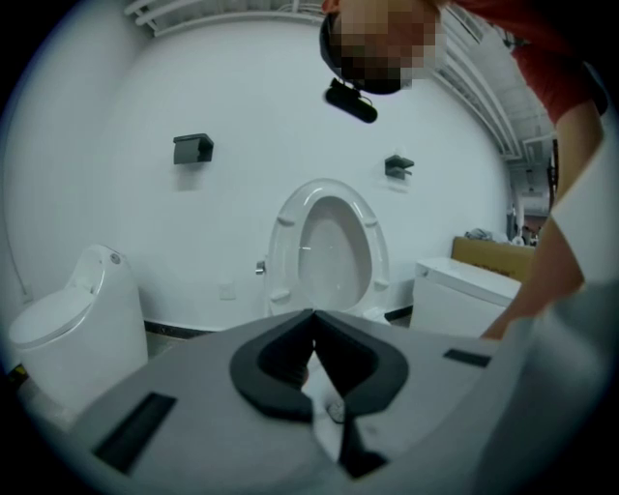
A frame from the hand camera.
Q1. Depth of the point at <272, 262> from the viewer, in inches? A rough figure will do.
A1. 14 in

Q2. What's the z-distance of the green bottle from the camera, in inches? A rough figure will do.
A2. Not in view

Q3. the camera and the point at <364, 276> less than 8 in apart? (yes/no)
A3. No

